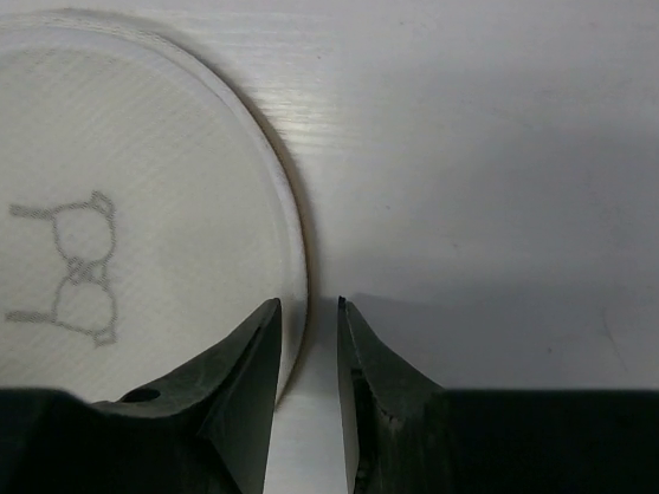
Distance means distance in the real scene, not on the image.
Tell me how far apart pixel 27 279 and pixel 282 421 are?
0.101 metres

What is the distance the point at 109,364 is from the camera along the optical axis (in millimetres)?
161

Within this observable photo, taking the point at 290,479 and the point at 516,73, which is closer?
the point at 516,73

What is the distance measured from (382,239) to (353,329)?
38 millimetres

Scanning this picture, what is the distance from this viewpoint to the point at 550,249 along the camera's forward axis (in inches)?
5.44

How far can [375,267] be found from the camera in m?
0.147

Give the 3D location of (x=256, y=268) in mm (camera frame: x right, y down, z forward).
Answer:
(-24, 7, 150)

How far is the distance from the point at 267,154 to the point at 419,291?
64 millimetres

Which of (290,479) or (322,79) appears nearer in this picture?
(322,79)

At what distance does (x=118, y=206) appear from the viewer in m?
0.151

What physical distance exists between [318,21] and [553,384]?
0.433ft

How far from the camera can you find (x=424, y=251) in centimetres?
14.4

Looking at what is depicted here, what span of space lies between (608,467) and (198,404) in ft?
0.178

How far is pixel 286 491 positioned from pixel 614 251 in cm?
13.5

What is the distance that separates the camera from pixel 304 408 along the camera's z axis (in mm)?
159

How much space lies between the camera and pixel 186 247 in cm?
15.1

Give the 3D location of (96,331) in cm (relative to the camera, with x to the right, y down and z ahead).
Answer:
(-8.1, 2.9, 16.0)

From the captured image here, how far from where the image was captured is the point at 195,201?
148mm

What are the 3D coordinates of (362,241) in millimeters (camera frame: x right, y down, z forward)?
(10, -2, 146)

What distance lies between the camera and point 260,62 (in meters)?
0.141

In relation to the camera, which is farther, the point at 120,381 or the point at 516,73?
the point at 120,381
